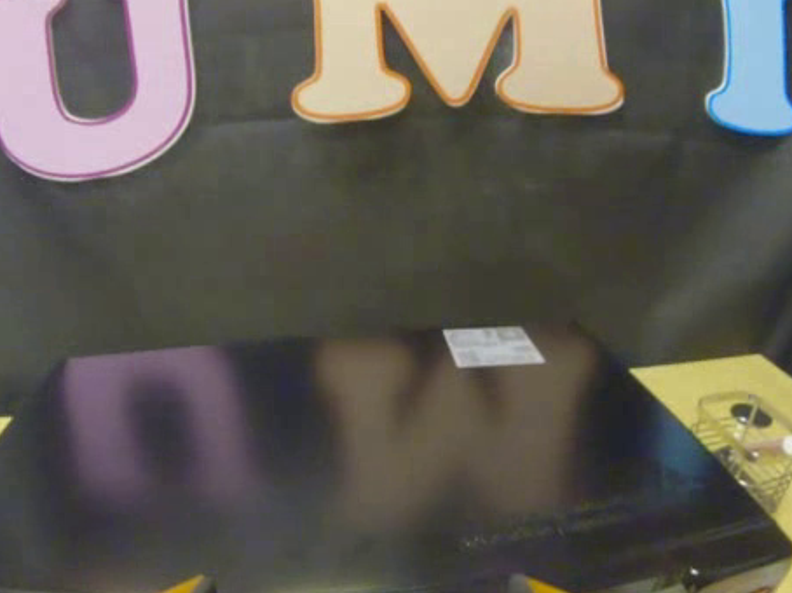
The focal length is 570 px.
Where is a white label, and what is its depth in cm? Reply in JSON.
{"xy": [485, 347], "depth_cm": 32.9}
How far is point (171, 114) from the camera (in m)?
0.520
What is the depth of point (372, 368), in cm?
31.1
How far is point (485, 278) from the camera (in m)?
0.648
